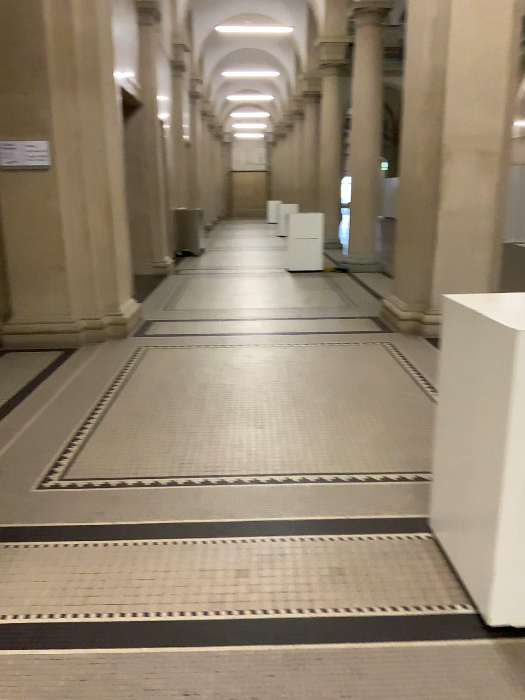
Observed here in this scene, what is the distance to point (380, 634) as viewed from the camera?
1876 millimetres

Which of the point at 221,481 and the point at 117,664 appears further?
the point at 221,481

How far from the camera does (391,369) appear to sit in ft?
15.0

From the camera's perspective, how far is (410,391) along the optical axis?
4109 millimetres

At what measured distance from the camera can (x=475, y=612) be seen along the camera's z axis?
1.96 meters

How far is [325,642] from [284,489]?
38.6 inches

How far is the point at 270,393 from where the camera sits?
13.4 feet

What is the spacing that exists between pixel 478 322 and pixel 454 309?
244 mm

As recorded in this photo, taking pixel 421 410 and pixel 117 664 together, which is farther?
pixel 421 410

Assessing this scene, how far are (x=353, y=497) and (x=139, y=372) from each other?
2.42 m

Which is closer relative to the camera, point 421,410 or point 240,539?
point 240,539

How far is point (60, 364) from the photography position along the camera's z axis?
488 centimetres

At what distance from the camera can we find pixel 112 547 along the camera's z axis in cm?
235

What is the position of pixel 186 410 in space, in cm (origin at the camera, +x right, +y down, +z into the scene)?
(-51, 41, 382)

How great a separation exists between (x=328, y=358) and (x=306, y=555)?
2698mm

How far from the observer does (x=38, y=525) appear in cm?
249

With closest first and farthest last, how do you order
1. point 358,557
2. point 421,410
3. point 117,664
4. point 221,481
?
point 117,664 → point 358,557 → point 221,481 → point 421,410

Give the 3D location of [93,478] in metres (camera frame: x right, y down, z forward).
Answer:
(-0.85, 0.65, 2.91)

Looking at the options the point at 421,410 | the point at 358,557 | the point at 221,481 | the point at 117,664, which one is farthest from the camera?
the point at 421,410

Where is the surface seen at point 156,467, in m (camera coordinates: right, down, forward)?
(-0.56, 0.62, 3.03)

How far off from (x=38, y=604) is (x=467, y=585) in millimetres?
1490

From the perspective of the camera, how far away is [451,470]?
7.07 ft

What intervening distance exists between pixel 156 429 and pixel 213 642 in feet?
5.90
